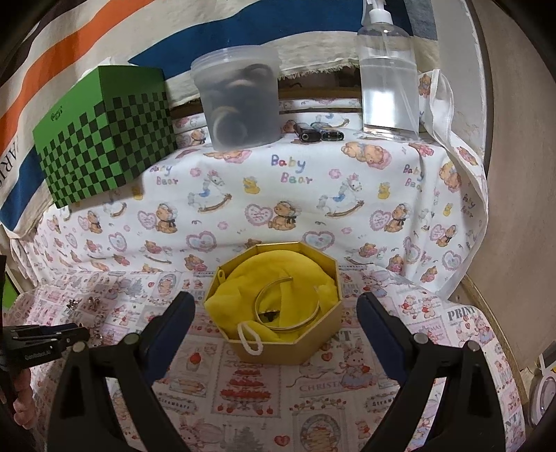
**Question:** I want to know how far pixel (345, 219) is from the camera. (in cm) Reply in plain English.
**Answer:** Looking through the camera, pixel (345, 219) is about 21cm away.

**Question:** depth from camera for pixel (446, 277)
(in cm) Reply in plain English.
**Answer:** Along the camera's viewing axis, pixel (446, 277) is 25cm out.

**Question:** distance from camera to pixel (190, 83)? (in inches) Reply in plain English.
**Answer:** The distance from the camera to pixel (190, 83) is 8in.

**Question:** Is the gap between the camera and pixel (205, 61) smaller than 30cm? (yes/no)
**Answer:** yes

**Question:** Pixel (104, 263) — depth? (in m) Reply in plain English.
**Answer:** In camera coordinates, pixel (104, 263) has a depth of 0.26m.

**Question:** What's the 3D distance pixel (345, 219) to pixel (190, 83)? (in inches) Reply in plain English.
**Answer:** A straight line from pixel (345, 219) to pixel (190, 83) would be 10in long.

